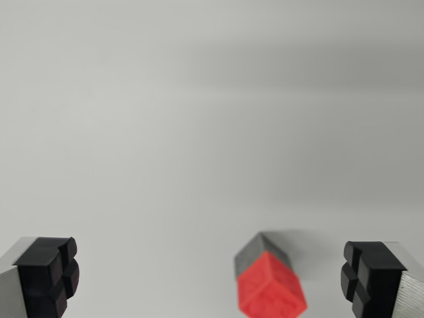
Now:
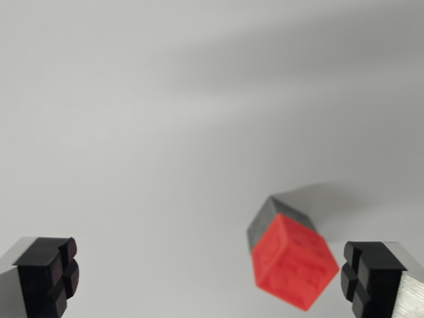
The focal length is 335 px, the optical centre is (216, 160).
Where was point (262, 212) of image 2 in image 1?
[250, 245]
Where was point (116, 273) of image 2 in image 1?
[113, 274]
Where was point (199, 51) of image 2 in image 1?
[226, 104]
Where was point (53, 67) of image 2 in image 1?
[101, 92]
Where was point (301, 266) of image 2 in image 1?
[277, 299]
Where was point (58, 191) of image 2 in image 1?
[79, 195]
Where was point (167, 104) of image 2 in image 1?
[190, 141]
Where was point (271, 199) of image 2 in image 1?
[261, 235]
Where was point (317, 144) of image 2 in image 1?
[306, 197]
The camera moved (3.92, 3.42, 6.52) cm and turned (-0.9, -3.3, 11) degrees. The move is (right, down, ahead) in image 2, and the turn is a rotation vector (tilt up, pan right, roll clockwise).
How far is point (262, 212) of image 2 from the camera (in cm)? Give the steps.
In image 1: (250, 245)
Lens distortion: small
Corrected for the turn = (250, 245) rotated by (0.9, 3.3, -11) degrees = (285, 230)
Disparity in x = 285 - 262 = 23 px
Pixels from centre = 285 - 216 = 69 px
Depth = (focal length * move right - pixels from centre * move ahead) / disparity = (335 * 3.92 - 69 * 6.52) / 23 = (1313.2 - 449.88) / 23 = 863.32 / 23 = 37.5 cm
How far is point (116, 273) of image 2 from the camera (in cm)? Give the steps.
In image 1: (113, 274)
Lens distortion: small
Corrected for the turn = (113, 274) rotated by (0.9, 3.3, -11) degrees = (157, 282)
Disparity in x = 157 - 116 = 41 px
Pixels from centre = 157 - 216 = -59 px
Depth = (focal length * move right - pixels from centre * move ahead) / disparity = (335 * 3.92 - (-59) * 6.52) / 41 = (1313.2 - (-384.68)) / 41 = 1697.88 / 41 = 41.4 cm
